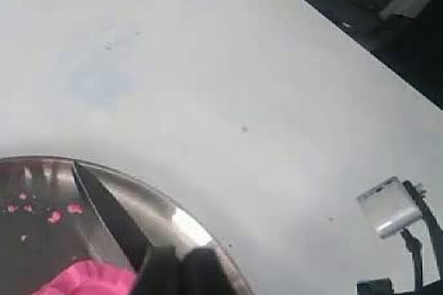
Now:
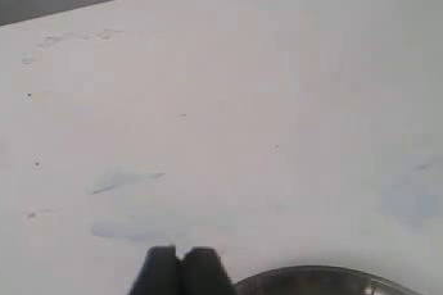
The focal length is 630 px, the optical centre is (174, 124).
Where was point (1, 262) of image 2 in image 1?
out of view
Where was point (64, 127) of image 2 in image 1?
out of view
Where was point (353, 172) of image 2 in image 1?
[39, 61]
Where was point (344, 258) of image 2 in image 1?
[33, 146]
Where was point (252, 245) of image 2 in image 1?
out of view
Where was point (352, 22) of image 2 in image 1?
out of view
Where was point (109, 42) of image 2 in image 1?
out of view
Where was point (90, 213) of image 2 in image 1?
out of view
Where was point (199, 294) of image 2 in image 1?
on the gripper
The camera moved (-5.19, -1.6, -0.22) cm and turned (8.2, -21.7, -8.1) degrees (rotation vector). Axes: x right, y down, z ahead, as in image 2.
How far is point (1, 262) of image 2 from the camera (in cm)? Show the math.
Match in image 1: out of view, so can't triangulate
Depth by eye ~ 37.5 cm
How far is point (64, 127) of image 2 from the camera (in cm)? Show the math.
Match in image 1: out of view, so can't triangulate
Depth by eye ~ 45.8 cm
